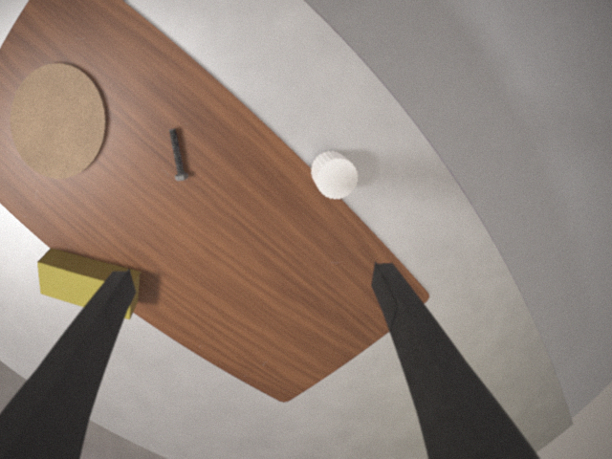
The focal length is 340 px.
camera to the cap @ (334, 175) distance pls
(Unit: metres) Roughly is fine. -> 0.25 metres
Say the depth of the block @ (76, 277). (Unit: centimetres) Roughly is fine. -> 25 centimetres
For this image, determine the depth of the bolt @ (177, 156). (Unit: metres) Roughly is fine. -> 0.24 metres
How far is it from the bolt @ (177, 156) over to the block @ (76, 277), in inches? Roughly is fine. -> 6 inches
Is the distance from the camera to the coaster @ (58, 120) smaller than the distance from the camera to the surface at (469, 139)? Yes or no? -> yes
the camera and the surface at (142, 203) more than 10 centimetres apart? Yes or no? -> yes
